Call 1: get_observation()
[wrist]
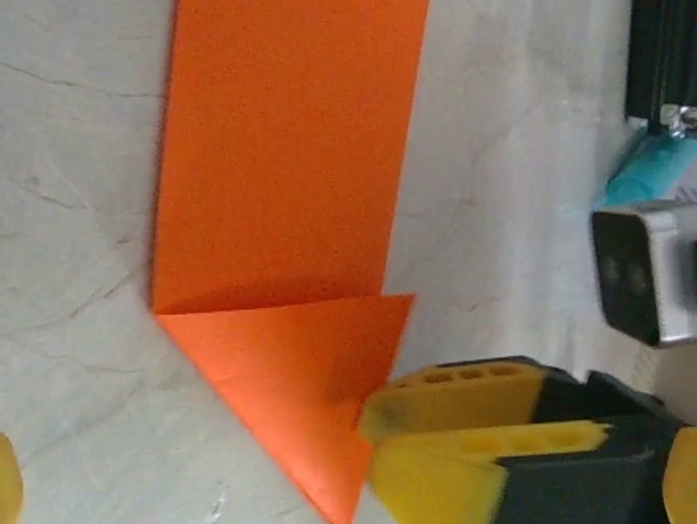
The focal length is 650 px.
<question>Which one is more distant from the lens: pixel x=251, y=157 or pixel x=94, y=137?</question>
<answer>Pixel x=251, y=157.</answer>
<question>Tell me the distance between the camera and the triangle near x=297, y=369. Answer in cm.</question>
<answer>19.2 cm.</answer>
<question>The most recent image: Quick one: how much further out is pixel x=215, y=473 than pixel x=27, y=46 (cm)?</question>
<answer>7.0 cm.</answer>
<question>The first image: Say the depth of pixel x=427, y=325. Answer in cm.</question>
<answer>27.2 cm.</answer>
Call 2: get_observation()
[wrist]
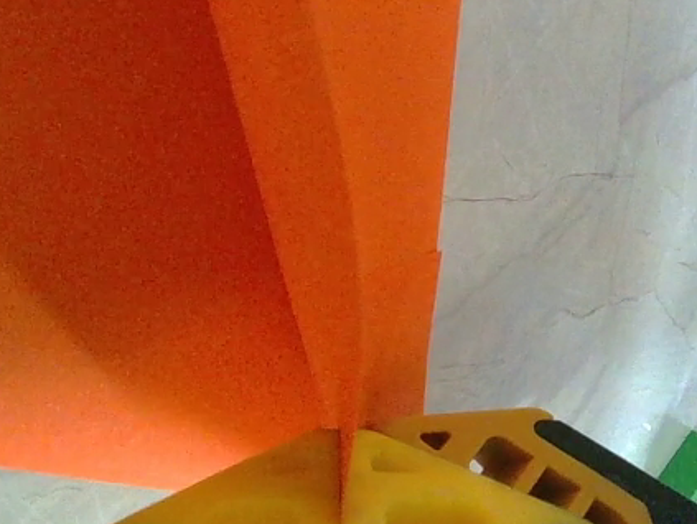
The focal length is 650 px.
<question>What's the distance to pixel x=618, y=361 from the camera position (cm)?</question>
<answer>26.0 cm.</answer>
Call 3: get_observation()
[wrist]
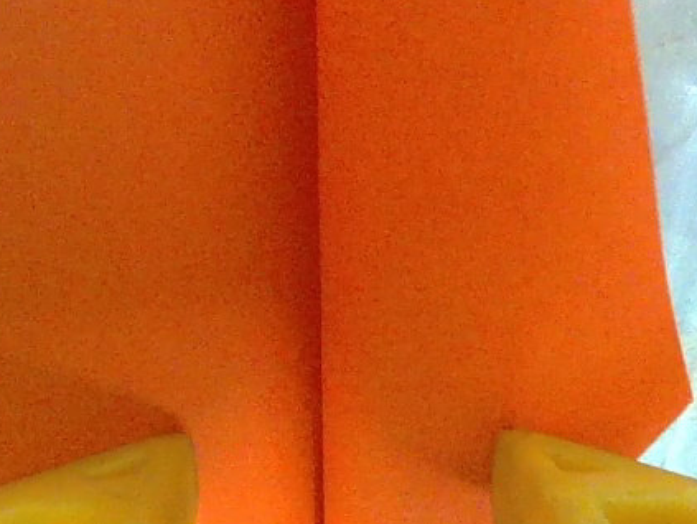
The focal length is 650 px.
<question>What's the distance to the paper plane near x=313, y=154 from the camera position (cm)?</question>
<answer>8.9 cm.</answer>
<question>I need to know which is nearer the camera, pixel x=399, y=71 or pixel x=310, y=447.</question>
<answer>Pixel x=399, y=71.</answer>
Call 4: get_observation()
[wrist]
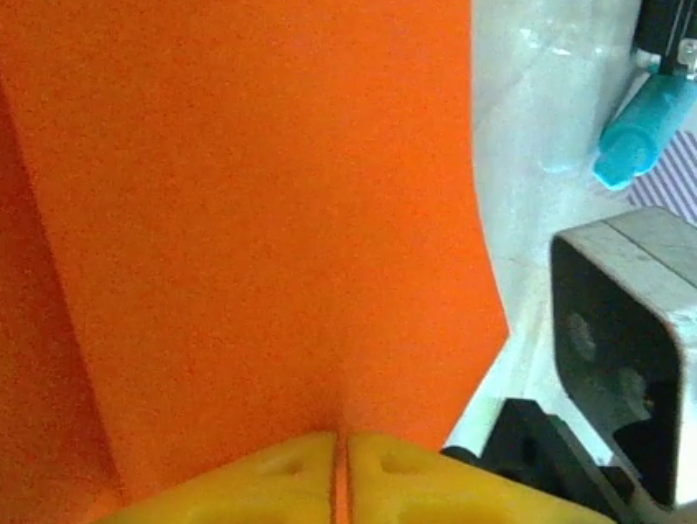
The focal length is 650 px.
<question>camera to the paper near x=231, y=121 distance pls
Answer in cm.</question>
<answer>7.9 cm.</answer>
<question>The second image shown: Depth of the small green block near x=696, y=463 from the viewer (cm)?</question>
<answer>38.5 cm.</answer>
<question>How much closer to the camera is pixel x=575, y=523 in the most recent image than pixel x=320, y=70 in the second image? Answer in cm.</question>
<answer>3.7 cm.</answer>
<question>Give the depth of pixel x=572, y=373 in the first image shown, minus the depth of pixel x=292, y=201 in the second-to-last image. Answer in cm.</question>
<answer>39.7 cm.</answer>
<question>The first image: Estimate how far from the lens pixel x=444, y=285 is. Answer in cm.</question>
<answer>27.7 cm.</answer>
